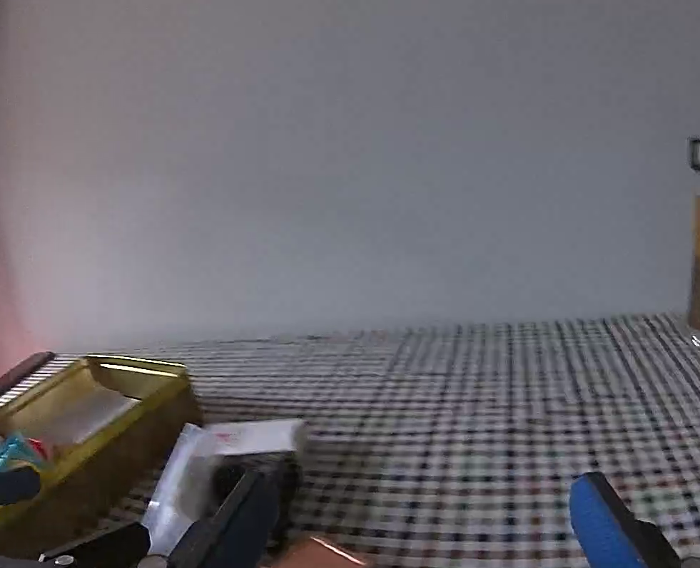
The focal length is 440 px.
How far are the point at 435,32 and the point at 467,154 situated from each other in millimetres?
144

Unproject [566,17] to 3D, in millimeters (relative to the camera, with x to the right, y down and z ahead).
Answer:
(215, -305, 372)

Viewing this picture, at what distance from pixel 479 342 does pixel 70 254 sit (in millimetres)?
632

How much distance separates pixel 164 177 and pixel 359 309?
1.035 feet

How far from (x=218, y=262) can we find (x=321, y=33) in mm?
304

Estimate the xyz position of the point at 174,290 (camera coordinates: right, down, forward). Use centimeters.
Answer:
(-24.4, 0.1, 57.5)

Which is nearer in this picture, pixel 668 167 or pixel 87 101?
pixel 668 167

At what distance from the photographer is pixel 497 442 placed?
0.255 m

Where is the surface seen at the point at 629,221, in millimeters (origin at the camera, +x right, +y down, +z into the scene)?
(300, -80, 409)

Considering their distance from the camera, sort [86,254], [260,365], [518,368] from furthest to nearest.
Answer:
[86,254]
[260,365]
[518,368]

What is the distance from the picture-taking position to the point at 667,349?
0.341 metres

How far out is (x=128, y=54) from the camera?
0.506m

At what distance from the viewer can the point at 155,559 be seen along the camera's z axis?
0.068 metres

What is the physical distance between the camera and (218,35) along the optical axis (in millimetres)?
471

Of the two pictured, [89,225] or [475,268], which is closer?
[475,268]

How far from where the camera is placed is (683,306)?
40.9 centimetres

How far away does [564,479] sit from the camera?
0.211m

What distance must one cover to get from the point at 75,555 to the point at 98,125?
61.6cm

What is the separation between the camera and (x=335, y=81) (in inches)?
17.86

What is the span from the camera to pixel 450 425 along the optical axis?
0.943 ft

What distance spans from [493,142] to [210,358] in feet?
1.302

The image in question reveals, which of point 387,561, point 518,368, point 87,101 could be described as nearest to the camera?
point 387,561
